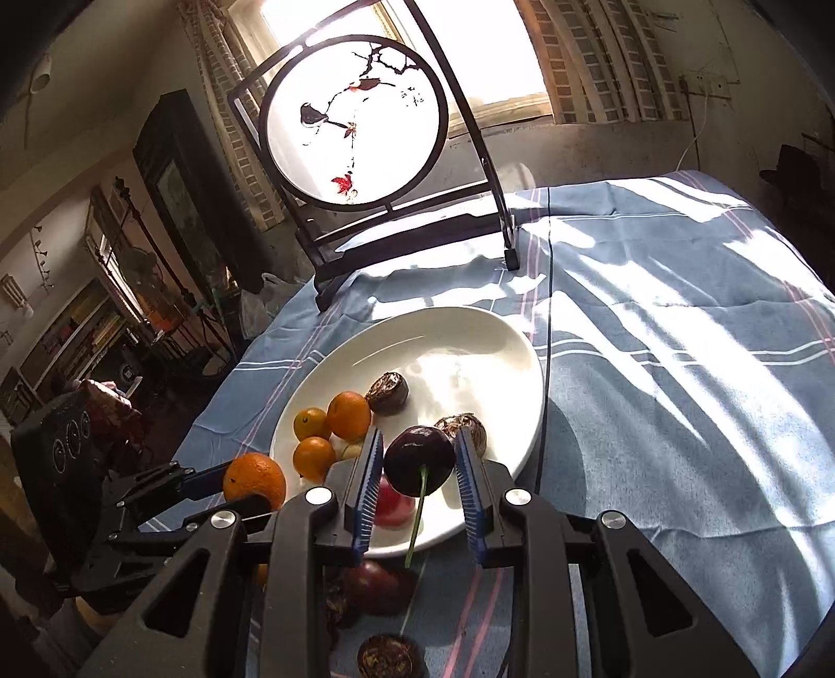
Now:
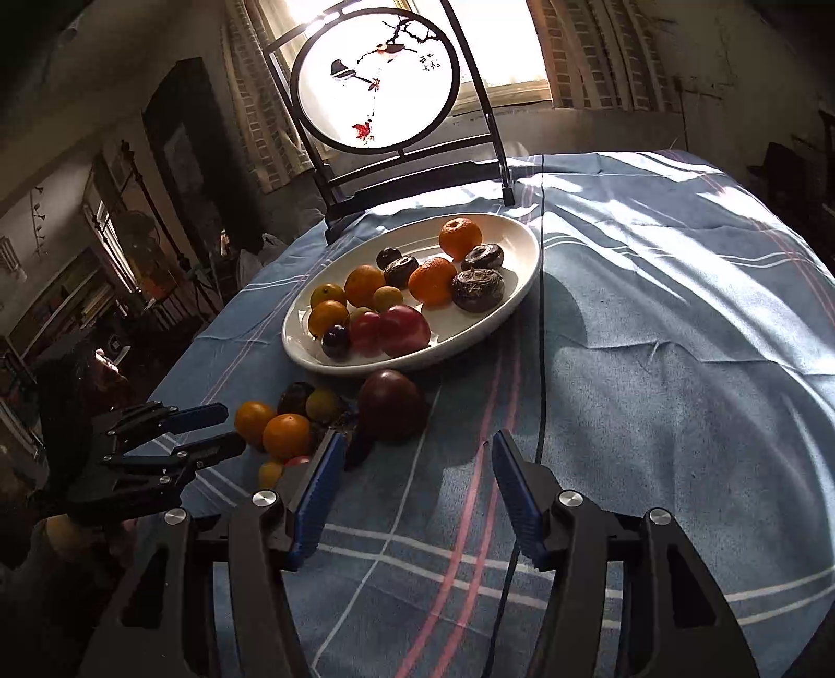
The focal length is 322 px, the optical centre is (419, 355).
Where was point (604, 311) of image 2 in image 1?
[609, 475]
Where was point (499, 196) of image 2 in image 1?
[501, 255]
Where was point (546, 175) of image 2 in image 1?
[553, 220]
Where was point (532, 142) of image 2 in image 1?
[535, 159]
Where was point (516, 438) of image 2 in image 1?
[492, 629]
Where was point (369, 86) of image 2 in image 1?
[345, 132]
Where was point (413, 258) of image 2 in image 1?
[399, 380]
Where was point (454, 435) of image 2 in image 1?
[436, 614]
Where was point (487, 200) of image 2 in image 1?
[488, 260]
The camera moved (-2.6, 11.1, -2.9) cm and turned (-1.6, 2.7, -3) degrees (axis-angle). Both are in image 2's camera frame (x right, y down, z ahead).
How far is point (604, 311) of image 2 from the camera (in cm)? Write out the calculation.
In image 1: (609, 475)
Lens distortion: too large to triangulate
Depth ≈ 21.2 cm
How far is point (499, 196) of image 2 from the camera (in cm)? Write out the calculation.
In image 1: (501, 255)
Lens distortion: too large to triangulate
Depth ≈ 49.2 cm
